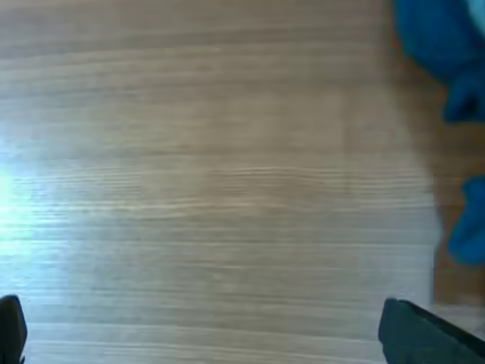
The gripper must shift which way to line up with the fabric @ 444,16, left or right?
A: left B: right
B
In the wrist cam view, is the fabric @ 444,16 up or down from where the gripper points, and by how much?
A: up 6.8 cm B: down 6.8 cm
A
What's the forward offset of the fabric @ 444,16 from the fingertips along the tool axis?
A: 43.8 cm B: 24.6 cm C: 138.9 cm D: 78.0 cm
B
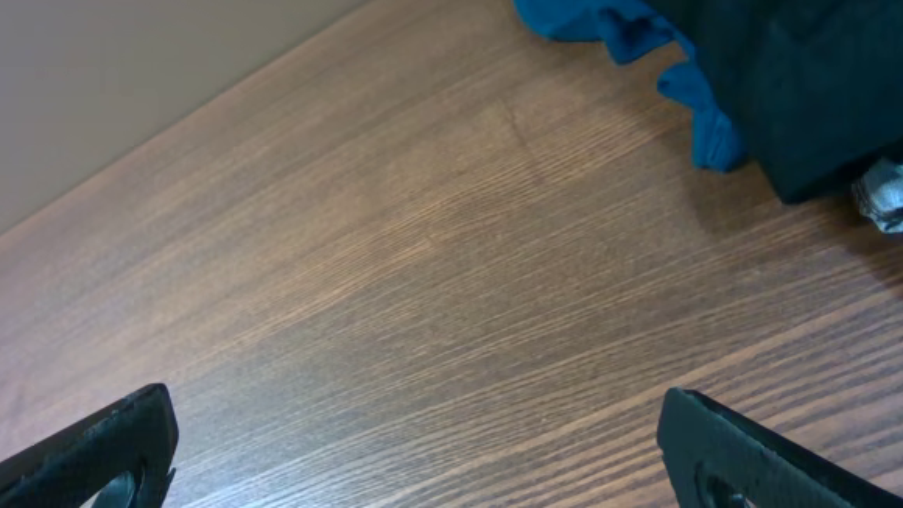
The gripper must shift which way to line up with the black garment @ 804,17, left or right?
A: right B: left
A
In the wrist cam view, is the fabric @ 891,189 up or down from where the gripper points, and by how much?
up 0.9 cm
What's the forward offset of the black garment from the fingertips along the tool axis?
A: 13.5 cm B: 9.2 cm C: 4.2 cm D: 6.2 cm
A
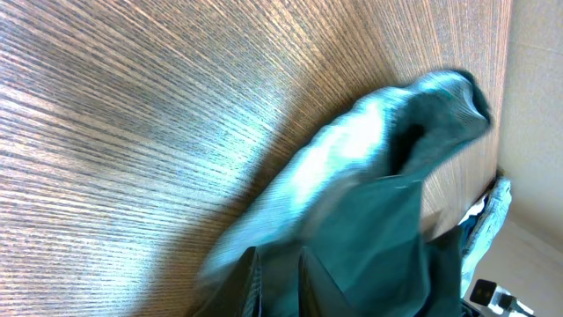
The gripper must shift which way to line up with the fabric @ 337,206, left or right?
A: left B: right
B
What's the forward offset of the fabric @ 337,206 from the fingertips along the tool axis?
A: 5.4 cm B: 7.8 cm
B
